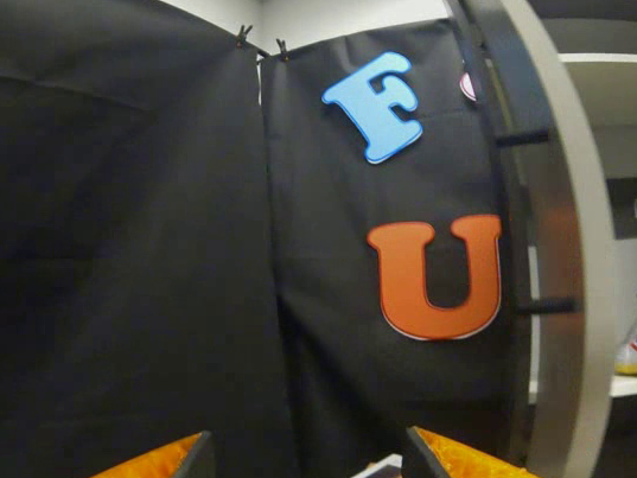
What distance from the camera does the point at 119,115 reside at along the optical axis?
626 millimetres

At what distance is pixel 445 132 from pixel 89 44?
82.6 cm

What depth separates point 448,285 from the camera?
0.817 metres

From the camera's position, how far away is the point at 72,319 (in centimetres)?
52.9

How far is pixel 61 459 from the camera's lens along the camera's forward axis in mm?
436

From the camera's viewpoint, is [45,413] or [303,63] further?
[303,63]

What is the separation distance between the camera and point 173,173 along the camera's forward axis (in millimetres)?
733

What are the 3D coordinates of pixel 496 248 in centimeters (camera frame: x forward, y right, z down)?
(76.4, 38.8, 1.7)

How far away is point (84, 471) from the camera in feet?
1.523

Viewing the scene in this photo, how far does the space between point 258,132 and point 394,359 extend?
2.427 ft

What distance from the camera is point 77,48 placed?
1.720ft

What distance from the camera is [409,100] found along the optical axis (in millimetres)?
911

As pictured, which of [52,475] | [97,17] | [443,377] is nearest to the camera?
[52,475]

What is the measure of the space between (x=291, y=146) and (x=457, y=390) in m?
0.813

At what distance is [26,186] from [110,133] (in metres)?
0.202

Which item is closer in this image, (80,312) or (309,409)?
(80,312)

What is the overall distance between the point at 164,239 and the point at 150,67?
0.425 metres

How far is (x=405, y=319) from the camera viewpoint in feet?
2.786

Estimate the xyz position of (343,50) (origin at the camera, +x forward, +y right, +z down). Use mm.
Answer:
(997, 73, -638)

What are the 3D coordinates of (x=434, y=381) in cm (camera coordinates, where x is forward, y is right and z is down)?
(79.8, 27.4, 37.2)

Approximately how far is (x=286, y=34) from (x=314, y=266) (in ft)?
4.227

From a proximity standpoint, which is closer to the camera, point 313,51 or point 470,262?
point 470,262

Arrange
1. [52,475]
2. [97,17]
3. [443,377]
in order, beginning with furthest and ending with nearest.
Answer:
[443,377]
[97,17]
[52,475]
